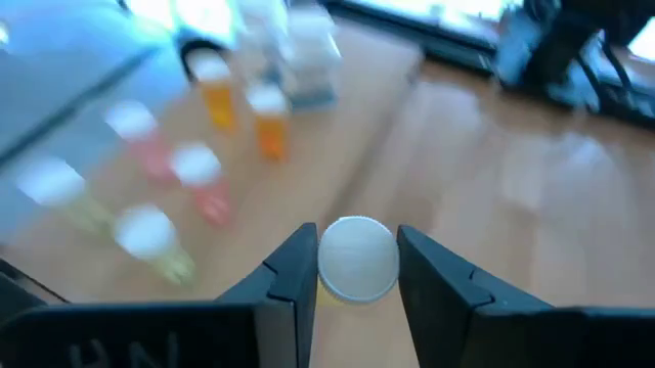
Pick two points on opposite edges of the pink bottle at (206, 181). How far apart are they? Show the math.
Actual span ≈ 2.3 cm
Endpoints: (191, 192), (221, 173)
Apparent span = √((221 − 191)² + (192 − 173)²) = 36 px
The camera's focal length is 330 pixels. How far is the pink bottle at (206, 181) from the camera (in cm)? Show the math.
Depth = focal length × actual span / apparent span = 330 × 2.3 / 36 = 21.1 cm
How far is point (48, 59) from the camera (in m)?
1.39
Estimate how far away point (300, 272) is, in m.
0.07
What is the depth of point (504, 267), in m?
0.30
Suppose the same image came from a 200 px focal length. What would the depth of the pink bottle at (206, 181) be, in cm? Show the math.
Depth = focal length × actual span / apparent span = 200 × 2.3 / 36 = 12.8 cm
